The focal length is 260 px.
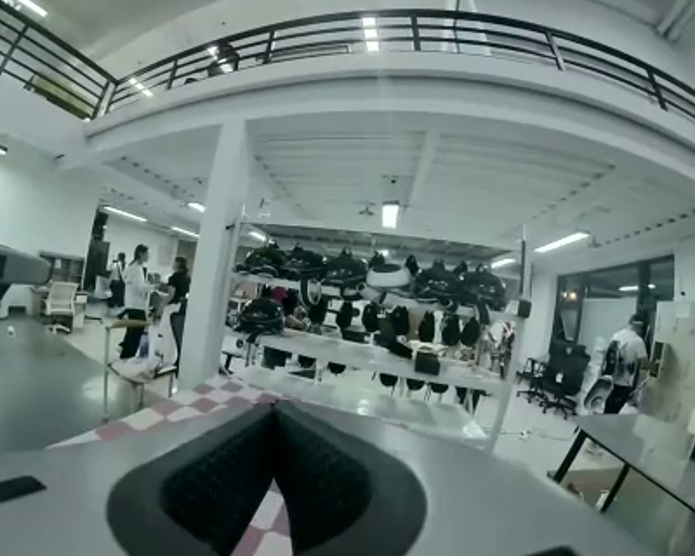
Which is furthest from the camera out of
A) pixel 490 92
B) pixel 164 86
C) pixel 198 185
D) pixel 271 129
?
pixel 198 185

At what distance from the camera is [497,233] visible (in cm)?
449.2

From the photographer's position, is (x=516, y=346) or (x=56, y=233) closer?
(x=516, y=346)

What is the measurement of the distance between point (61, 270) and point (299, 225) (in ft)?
14.116

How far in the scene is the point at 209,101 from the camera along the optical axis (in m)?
1.757

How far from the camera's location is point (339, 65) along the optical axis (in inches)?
60.31

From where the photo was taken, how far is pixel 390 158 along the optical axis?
8.780 ft

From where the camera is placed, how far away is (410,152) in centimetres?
249.1

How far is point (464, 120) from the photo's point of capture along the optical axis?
5.196 ft

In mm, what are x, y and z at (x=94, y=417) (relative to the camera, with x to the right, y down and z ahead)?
(-1651, 1013, 1146)

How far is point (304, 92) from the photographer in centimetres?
165.1

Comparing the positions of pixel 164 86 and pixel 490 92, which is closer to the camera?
pixel 490 92

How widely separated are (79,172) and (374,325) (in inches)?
198.76

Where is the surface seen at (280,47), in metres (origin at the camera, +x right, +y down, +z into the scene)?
(-0.497, -2.163, 1.930)

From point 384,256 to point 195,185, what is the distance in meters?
3.377

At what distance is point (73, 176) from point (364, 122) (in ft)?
15.134

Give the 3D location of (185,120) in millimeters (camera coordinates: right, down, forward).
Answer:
(-1342, -1398, 1778)

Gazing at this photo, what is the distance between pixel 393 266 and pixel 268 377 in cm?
130.4

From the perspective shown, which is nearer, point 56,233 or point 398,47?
point 398,47

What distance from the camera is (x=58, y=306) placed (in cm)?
238.1

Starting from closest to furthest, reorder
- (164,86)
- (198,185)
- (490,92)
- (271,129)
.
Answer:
(490,92)
(271,129)
(164,86)
(198,185)

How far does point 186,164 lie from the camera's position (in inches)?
115.78

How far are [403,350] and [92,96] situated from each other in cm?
476.8
